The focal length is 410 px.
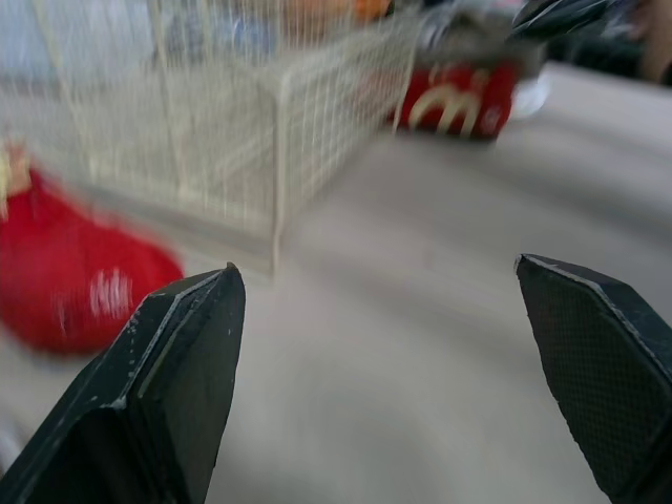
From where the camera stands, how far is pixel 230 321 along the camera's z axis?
0.09m

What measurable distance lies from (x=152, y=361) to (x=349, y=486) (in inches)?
4.48

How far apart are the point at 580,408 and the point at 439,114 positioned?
0.37 metres

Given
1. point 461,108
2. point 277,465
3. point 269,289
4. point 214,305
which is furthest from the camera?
point 461,108

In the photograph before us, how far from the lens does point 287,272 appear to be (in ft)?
0.78

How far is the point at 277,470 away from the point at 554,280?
120mm

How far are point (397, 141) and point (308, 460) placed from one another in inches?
12.73

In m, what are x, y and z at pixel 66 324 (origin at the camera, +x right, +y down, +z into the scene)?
(-0.116, 0.032, 0.173)

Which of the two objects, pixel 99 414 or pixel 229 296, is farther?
pixel 229 296

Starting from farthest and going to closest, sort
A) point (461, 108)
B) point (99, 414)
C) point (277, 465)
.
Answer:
point (461, 108) > point (277, 465) > point (99, 414)

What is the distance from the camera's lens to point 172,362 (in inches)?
2.40

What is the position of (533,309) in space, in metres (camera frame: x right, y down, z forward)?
(0.045, 0.013, 0.093)

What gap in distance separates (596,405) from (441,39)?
0.39 metres

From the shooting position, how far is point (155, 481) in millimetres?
60

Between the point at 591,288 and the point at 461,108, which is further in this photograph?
the point at 461,108

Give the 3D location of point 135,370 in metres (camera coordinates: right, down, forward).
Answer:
(-0.029, 0.017, 0.059)

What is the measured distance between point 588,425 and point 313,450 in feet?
0.36

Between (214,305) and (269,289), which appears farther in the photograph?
(269,289)

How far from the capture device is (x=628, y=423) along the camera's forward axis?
6.3 centimetres

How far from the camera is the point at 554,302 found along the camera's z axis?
0.08 m

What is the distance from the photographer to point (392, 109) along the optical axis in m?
0.40

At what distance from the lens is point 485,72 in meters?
0.38

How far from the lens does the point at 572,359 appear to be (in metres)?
0.08
